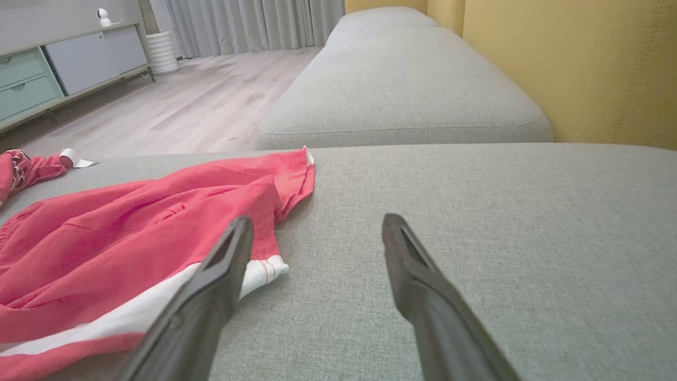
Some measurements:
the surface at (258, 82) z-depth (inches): 94.2
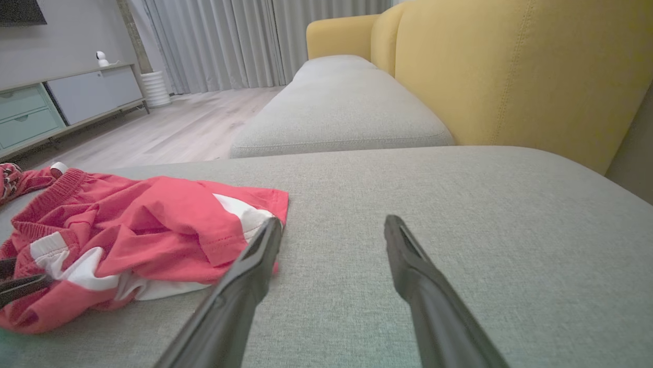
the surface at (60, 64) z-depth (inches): 85.8
